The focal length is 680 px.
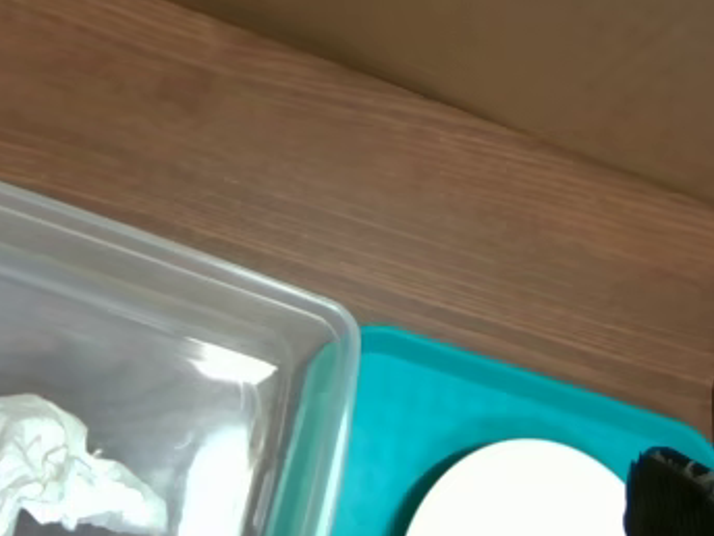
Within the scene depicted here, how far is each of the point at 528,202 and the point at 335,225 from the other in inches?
6.27

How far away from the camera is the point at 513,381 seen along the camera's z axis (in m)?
0.454

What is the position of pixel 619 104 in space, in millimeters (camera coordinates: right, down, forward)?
(187, -117, 490)

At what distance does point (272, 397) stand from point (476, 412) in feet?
0.443

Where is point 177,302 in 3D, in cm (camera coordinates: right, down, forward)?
(-10.0, 1.9, 37.0)

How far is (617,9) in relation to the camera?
41.1cm

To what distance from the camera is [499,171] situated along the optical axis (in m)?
0.523

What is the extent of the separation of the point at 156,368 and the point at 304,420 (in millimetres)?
90

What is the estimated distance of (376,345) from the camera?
43.2 cm

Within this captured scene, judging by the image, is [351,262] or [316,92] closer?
[351,262]

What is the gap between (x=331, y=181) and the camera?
47.0 centimetres

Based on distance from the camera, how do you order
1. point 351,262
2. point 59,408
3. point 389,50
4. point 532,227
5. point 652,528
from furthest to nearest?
1. point 532,227
2. point 389,50
3. point 351,262
4. point 59,408
5. point 652,528

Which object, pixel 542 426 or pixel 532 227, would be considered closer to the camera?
pixel 542 426

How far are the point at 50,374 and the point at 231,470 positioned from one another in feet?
0.371

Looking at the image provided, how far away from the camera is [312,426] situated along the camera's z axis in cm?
35.3

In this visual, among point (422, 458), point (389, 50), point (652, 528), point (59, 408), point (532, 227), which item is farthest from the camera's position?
point (532, 227)

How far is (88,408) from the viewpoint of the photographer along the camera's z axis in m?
0.364

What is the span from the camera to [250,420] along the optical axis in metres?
0.392

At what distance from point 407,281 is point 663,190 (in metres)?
0.256

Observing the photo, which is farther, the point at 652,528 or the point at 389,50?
the point at 389,50

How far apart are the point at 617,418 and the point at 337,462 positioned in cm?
25.2

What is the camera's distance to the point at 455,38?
1.512 ft

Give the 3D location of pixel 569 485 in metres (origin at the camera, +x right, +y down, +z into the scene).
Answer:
(0.135, 0.138, 0.447)
